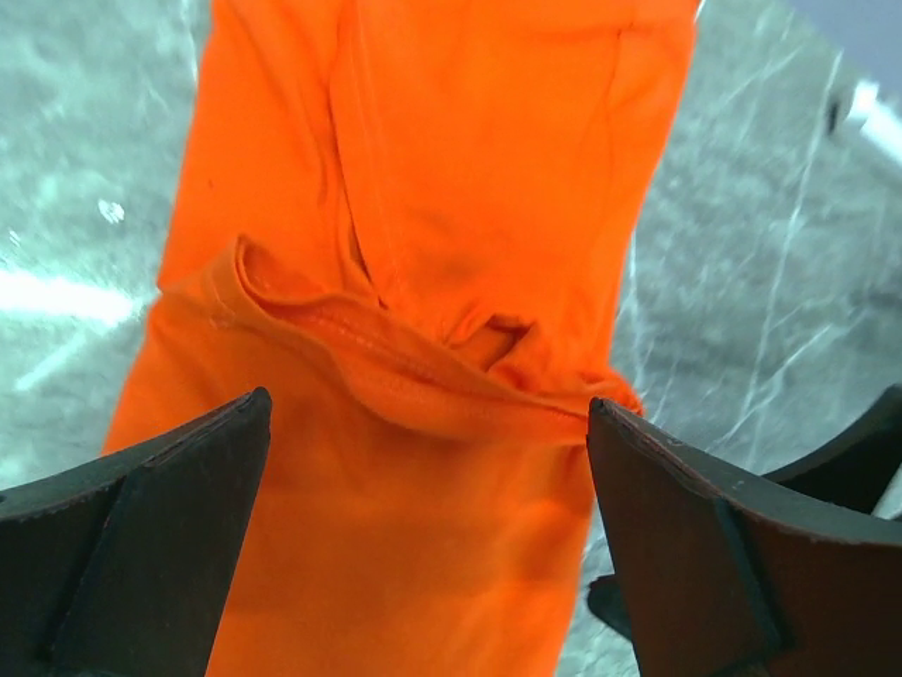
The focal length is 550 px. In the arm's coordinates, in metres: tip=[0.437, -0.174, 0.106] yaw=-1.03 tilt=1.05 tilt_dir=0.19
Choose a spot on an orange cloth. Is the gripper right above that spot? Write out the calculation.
Orange cloth: pixel (417, 175)
Spot straight below the gripper: (341, 398)
Offset right in the picture: about 0.029 m
Offset up in the picture: about 0.091 m
Picture right, in the arm's axes = (cos(yaw), sin(yaw)) = (cos(-1.03), sin(-1.03)) = (0.515, -0.857)
Picture up, in the arm's axes = (-sin(yaw), cos(yaw)) = (0.857, 0.515)
Move = offset right * picture right + offset up * picture up = 0.029 * (0.515, -0.857) + 0.091 * (0.857, 0.515) = (0.093, 0.022) m
Goal = tip + move = (0.437, -0.174) + (0.093, 0.022) = (0.530, -0.152) m
Length of the move = sqrt(0.093^2 + 0.022^2) = 0.096 m
Lined up (within 0.02 m)? 0.096 >= 0.02, so no
